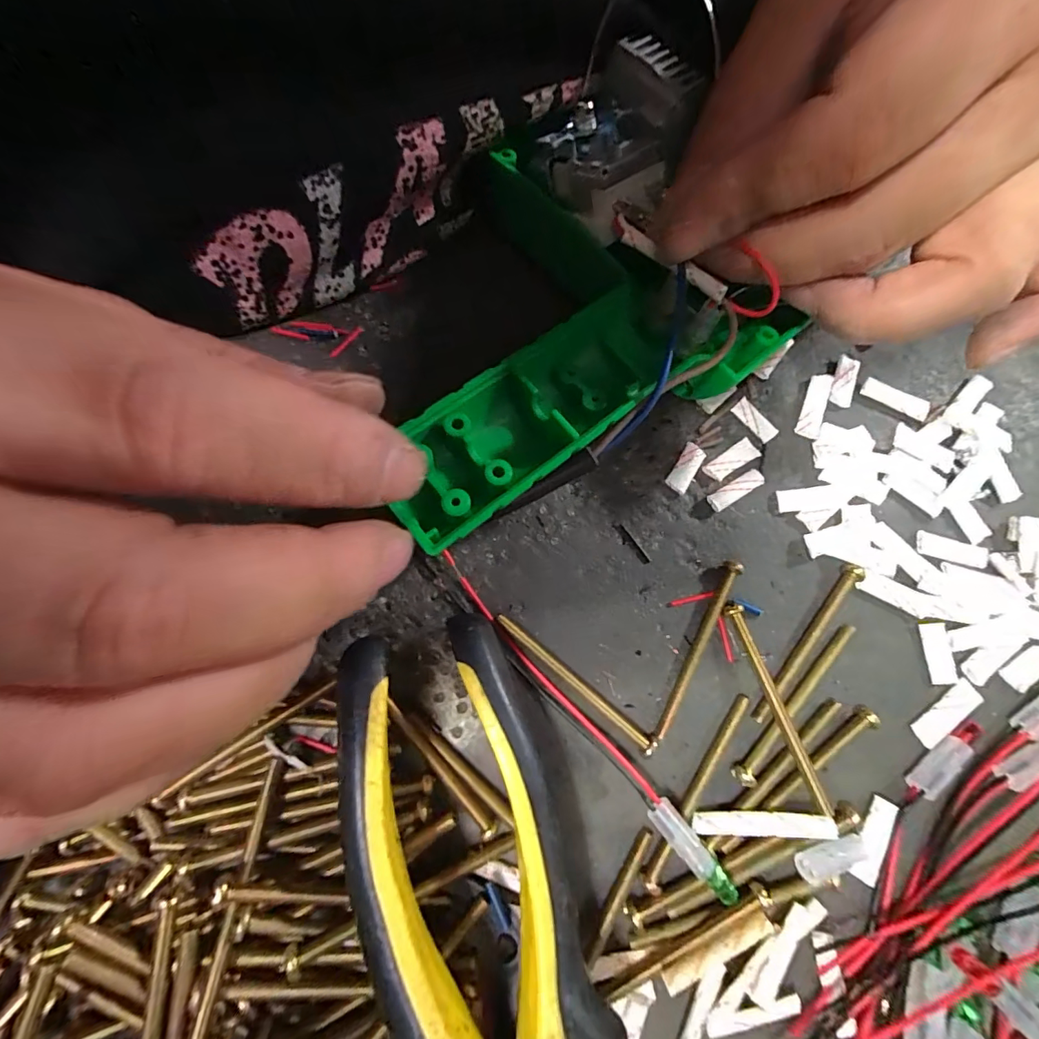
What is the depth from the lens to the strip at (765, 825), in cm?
12.2
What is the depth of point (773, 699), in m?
0.129
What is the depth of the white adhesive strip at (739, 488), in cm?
15.1
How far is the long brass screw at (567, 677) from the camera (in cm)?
13.2
